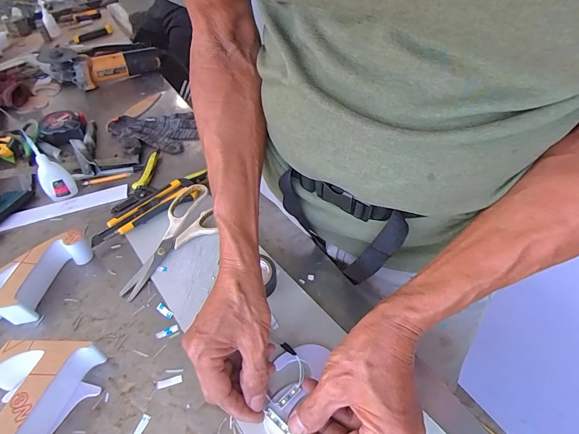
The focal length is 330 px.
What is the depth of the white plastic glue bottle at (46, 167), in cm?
51.6
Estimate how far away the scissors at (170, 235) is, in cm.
45.5
